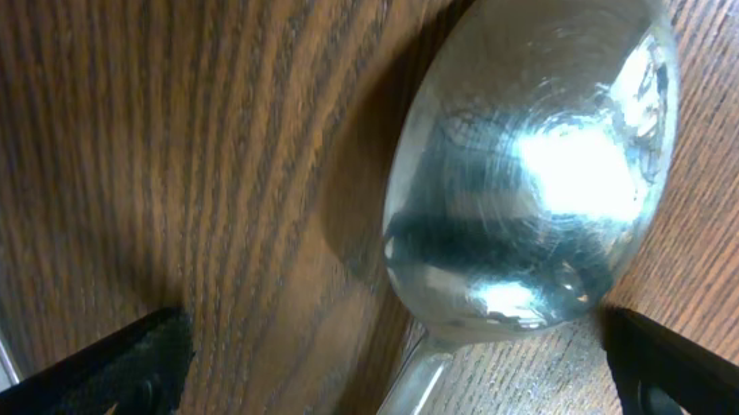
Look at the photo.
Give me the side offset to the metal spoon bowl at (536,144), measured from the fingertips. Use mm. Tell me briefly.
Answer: Something like 21 mm to the right.
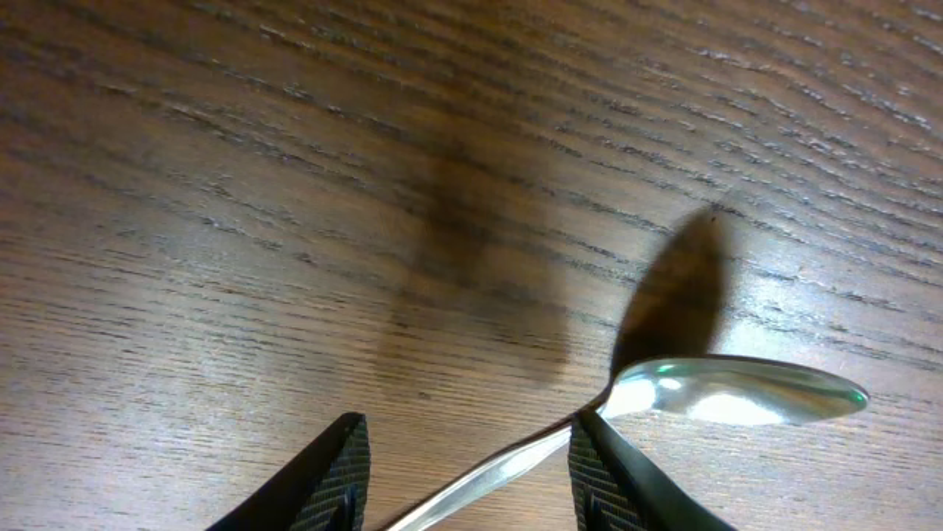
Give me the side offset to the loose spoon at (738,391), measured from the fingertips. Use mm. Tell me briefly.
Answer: Something like 58 mm to the right.
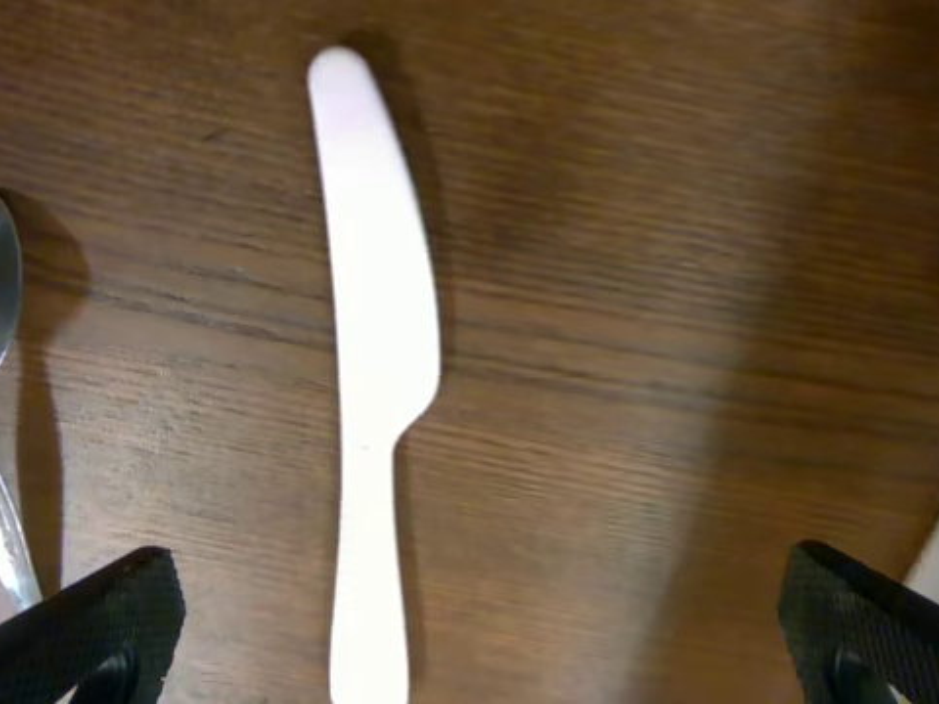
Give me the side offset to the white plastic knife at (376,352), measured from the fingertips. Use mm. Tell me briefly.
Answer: Something like 23 mm to the left.
